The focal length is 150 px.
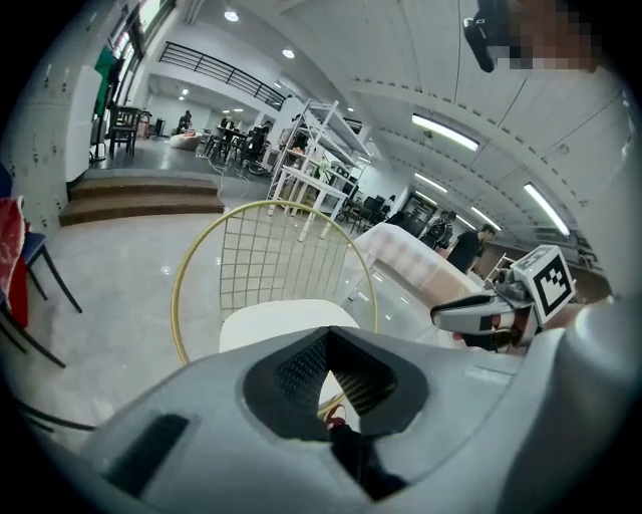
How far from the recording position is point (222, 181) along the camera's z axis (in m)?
1.84

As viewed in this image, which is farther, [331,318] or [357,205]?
[357,205]

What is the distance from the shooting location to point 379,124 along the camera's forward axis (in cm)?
319.5

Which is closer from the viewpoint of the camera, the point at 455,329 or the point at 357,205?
the point at 455,329

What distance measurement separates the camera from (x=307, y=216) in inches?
118.70

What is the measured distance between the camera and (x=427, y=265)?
54.1 centimetres

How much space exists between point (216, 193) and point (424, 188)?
19.137 feet

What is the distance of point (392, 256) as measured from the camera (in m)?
0.62

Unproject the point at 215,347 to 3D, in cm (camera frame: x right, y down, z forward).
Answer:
(-52.6, 44.1, 56.5)

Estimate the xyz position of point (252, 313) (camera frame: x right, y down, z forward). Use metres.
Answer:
(-0.195, 0.155, 0.368)

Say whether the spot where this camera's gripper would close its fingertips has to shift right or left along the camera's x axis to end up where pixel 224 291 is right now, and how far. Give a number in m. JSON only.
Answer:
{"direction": "left", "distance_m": 0.650}

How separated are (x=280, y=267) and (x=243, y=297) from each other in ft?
1.59

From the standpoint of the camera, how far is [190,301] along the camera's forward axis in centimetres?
66.3

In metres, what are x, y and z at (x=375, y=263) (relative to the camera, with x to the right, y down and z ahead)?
(0.252, 0.040, 0.741)

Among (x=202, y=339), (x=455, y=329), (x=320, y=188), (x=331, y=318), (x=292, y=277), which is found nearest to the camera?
(x=455, y=329)

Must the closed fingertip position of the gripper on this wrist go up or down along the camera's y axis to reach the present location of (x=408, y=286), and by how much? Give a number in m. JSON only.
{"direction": "down", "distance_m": 0.089}

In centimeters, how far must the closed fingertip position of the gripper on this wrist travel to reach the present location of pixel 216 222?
29.9

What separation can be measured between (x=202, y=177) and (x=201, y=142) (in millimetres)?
3005

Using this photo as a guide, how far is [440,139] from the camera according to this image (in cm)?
229.9

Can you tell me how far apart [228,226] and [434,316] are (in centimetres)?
176.5

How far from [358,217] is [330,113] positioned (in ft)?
7.91

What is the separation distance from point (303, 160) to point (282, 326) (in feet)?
8.61

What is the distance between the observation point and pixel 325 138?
6.682 ft

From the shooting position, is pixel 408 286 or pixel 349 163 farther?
pixel 349 163

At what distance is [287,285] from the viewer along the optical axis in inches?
47.10

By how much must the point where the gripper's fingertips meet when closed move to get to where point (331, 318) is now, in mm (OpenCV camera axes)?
(12, 155, 369)

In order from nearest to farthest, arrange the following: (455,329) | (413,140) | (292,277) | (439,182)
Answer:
(455,329)
(292,277)
(413,140)
(439,182)
